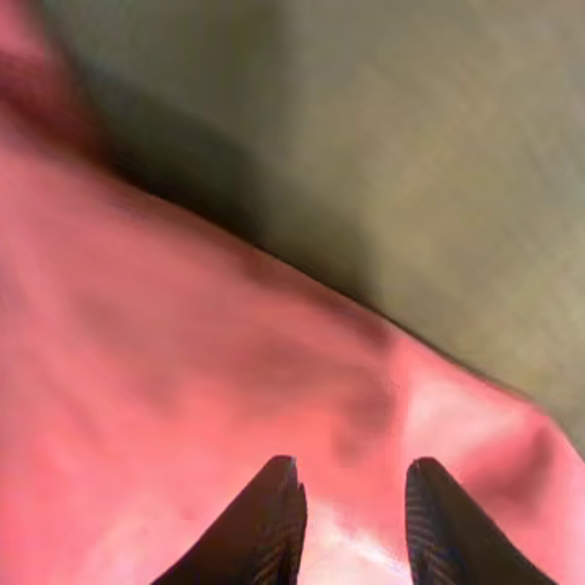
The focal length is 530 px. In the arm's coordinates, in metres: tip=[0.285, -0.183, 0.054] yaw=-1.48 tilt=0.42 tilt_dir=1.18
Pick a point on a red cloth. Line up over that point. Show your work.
Red cloth: pixel (90, 358)
Where the gripper would land: (431, 368)
Offset right in the picture ~ -0.128 m
Offset up in the picture ~ -0.014 m
Picture right, in the arm's axes = (cos(yaw), sin(yaw)) = (cos(-1.48), sin(-1.48)) = (0.091, -0.996)
Picture up, in the arm's axes = (-sin(yaw), cos(yaw)) = (0.996, 0.091)
Move = offset right * picture right + offset up * picture up = -0.128 * (0.091, -0.996) + (-0.014) * (0.996, 0.091) = (-0.026, 0.126) m
New position = tip + move = (0.285, -0.183) + (-0.026, 0.126) = (0.259, -0.057) m
Distance to move = sqrt((-0.026)**2 + 0.126**2) = 0.129 m
Already lined up (within 0.02 m)? 0.129 >= 0.02, so no
